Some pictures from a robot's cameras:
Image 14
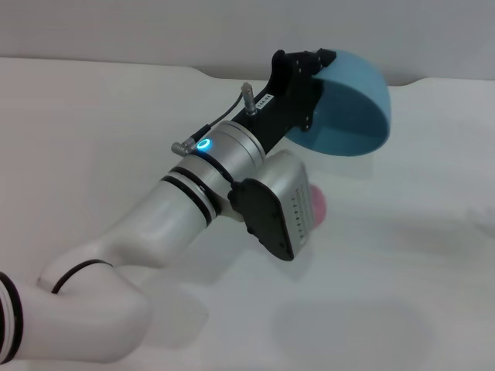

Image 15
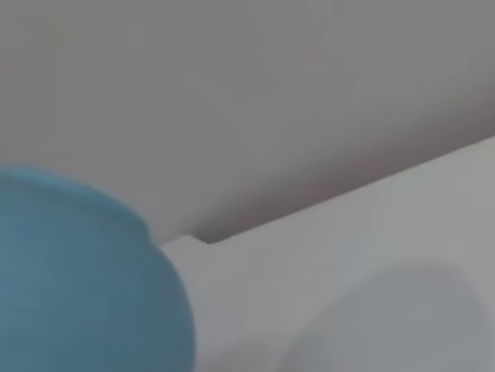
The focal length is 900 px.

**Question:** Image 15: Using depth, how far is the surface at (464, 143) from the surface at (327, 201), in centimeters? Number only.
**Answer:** 9.8

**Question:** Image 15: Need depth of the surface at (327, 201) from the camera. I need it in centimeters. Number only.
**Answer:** 59.1

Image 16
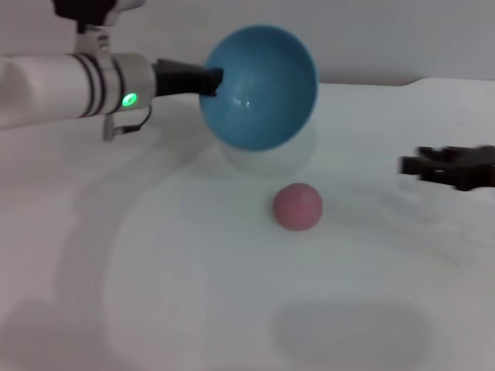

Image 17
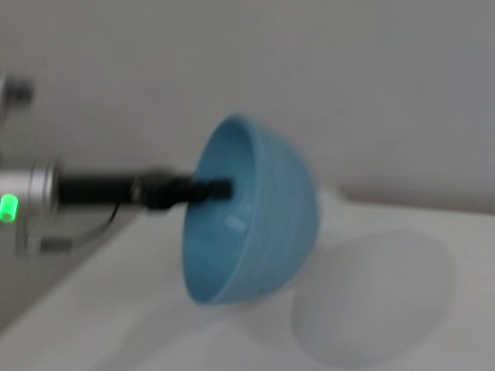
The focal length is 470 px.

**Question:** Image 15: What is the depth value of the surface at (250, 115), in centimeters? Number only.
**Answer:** 57.9

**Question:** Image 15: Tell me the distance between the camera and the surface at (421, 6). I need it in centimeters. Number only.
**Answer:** 47.6

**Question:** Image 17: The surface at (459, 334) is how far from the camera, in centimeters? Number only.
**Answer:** 36.8

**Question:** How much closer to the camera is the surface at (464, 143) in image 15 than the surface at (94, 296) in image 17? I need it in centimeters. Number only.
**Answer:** 15.3

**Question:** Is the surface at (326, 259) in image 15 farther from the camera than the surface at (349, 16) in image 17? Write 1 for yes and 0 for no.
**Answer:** 1

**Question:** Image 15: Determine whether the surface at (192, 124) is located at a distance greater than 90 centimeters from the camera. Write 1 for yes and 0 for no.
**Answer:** 0

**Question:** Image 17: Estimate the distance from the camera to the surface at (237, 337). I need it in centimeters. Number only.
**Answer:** 49.2

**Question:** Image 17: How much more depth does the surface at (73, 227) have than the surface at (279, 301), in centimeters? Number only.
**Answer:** 47.8

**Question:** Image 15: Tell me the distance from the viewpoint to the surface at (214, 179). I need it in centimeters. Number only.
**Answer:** 63.7

